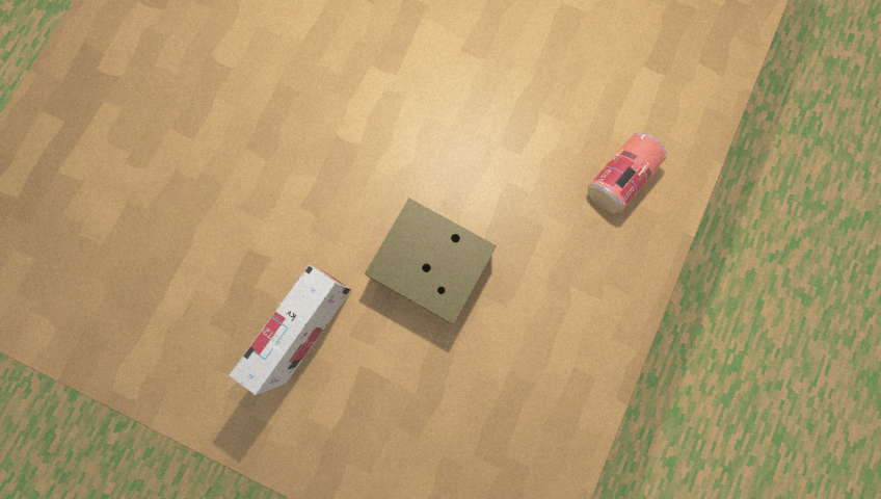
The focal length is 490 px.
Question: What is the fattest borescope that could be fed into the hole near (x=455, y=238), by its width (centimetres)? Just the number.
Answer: 1.4

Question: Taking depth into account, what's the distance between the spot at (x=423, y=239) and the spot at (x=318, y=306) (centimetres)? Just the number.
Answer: 18.5

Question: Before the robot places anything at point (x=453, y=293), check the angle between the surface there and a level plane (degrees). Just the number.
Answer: 0

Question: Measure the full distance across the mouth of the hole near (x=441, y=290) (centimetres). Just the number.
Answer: 1.2

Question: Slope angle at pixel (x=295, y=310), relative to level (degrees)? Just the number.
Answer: 0

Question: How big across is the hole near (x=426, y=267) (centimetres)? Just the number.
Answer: 1.4

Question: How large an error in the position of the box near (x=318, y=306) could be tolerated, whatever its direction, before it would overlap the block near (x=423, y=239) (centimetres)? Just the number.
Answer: 3.4

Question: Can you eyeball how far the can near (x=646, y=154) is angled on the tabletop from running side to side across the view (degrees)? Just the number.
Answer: 49

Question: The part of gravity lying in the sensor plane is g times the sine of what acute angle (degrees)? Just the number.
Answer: 9

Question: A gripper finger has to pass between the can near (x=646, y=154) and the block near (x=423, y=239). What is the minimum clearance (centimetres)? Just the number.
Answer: 18.2

